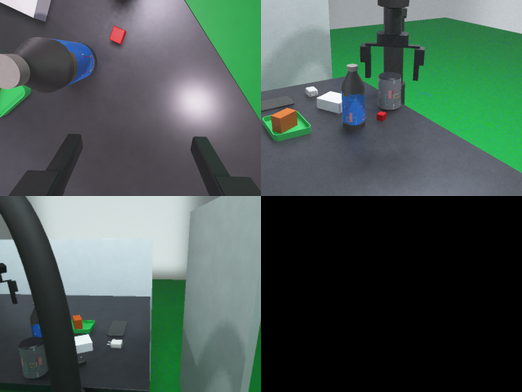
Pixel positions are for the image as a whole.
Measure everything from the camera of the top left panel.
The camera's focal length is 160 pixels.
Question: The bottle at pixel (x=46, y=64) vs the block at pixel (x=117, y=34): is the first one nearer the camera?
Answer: yes

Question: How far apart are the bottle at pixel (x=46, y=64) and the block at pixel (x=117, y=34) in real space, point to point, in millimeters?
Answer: about 146 millimeters

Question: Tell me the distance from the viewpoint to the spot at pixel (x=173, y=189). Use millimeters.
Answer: about 383 millimeters

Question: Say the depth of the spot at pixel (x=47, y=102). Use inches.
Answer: about 13.4 inches

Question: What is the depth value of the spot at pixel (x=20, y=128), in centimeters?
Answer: about 36.2 centimeters

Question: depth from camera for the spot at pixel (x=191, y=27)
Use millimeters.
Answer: about 280 millimeters

